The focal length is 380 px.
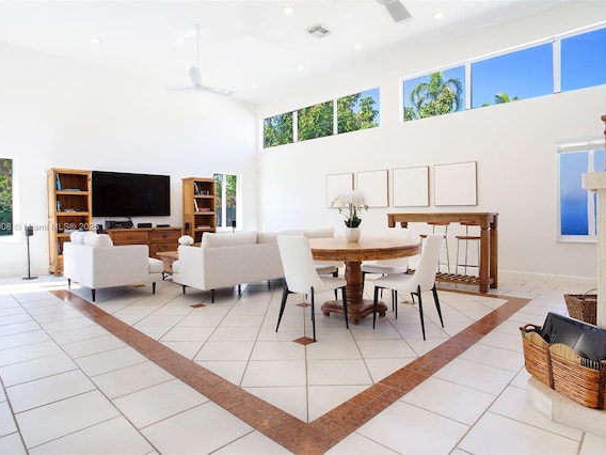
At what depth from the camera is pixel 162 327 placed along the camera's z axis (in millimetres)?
3568

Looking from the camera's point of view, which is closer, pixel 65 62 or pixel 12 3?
pixel 12 3

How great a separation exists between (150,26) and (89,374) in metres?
5.43

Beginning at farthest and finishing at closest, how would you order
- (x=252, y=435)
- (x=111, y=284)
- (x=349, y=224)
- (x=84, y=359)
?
(x=111, y=284) > (x=349, y=224) > (x=84, y=359) > (x=252, y=435)

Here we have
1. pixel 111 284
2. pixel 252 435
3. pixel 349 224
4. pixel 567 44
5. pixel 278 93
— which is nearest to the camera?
pixel 252 435

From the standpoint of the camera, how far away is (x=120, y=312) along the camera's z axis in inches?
163

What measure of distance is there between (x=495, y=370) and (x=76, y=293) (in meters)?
5.12

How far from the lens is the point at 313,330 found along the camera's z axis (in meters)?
3.28

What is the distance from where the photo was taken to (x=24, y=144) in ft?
21.6

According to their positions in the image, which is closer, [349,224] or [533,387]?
[533,387]

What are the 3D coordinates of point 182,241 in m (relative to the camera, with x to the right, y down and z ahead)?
(-1.79, 0.21, 5.67)

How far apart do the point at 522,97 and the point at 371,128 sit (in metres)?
2.70

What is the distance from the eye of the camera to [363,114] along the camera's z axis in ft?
26.0

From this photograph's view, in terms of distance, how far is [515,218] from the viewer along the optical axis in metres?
5.96

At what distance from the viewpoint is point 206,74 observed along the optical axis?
805 centimetres

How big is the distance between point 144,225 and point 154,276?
304cm

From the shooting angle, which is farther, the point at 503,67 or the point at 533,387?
the point at 503,67

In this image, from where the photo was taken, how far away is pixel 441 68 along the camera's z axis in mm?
6770

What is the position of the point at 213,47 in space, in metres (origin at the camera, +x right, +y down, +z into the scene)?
(-1.60, -3.22, 6.79)

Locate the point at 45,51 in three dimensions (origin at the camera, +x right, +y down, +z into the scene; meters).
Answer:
(-4.60, -3.14, 6.78)

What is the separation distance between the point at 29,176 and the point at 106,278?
3402mm

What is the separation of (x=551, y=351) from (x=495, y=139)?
5.00m

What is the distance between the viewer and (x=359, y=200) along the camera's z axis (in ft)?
12.3
